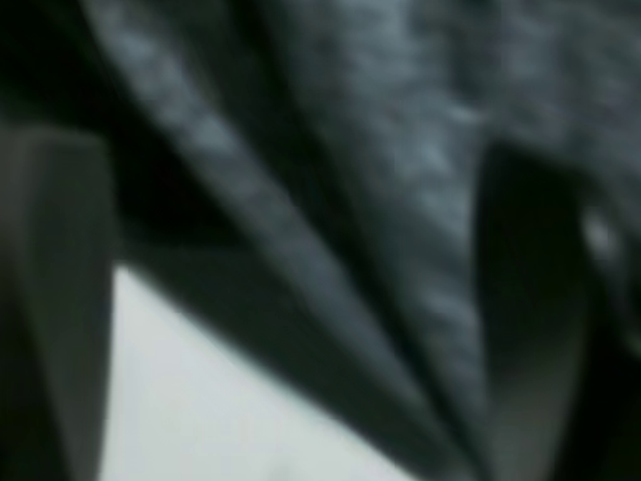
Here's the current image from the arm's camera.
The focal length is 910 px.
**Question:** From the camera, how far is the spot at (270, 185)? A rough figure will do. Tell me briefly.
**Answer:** About 164 millimeters.

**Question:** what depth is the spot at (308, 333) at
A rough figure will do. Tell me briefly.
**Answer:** I'd estimate 169 millimeters.

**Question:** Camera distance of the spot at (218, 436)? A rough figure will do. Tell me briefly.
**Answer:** I'd say 163 millimeters.

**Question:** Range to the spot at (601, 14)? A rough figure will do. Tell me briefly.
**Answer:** The spot at (601, 14) sits about 159 millimeters away.

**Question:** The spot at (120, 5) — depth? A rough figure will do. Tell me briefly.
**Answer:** Maybe 162 millimeters.

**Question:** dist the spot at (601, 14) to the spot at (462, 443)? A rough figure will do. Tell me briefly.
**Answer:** Approximately 80 millimeters.

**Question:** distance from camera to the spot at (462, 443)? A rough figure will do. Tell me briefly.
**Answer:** The depth is 168 millimeters.

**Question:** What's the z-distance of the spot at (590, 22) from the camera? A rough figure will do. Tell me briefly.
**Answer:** Looks like 160 millimeters.

